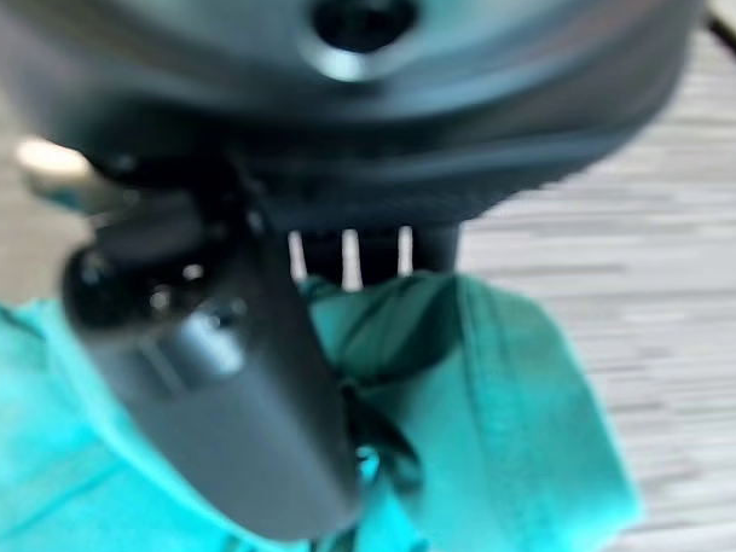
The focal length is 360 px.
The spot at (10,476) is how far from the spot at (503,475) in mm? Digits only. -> 139
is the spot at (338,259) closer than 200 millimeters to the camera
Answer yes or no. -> Yes.
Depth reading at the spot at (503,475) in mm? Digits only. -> 85
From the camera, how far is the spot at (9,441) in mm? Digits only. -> 107
